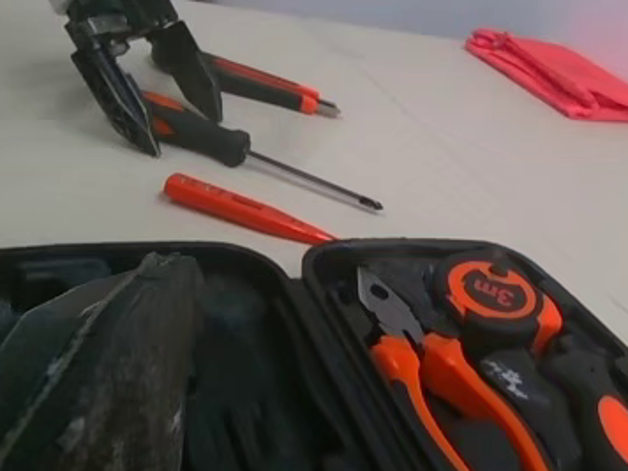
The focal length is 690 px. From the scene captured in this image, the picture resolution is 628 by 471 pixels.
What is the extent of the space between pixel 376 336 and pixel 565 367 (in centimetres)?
8.5

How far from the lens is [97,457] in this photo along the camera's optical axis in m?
0.066

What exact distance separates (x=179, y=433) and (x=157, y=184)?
31.2cm

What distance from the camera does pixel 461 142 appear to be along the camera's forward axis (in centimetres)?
58.2

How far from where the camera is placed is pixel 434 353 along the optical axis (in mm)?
284

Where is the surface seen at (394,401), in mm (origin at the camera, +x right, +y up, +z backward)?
(29, -59, -247)

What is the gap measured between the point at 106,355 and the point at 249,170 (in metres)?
0.371

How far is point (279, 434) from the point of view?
239 mm

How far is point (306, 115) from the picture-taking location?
0.546 meters

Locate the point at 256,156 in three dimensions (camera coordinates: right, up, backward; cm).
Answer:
(-3.6, 5.1, -44.9)

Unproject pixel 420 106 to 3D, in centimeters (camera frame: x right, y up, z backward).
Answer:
(10.2, 12.2, -64.0)

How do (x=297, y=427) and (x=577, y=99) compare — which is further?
(x=577, y=99)

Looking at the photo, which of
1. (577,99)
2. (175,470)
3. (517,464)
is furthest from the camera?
(577,99)

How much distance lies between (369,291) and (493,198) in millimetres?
216

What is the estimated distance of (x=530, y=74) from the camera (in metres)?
0.798

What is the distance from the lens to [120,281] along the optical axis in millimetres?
81

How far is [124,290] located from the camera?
0.078m

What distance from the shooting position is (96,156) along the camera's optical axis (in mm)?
400

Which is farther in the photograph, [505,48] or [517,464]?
[505,48]

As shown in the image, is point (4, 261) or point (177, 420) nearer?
point (177, 420)

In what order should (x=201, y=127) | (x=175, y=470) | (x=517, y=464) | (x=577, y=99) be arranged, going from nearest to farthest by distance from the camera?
(x=175, y=470), (x=517, y=464), (x=201, y=127), (x=577, y=99)

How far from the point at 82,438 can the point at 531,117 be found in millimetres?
696

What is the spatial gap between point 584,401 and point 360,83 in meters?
0.442
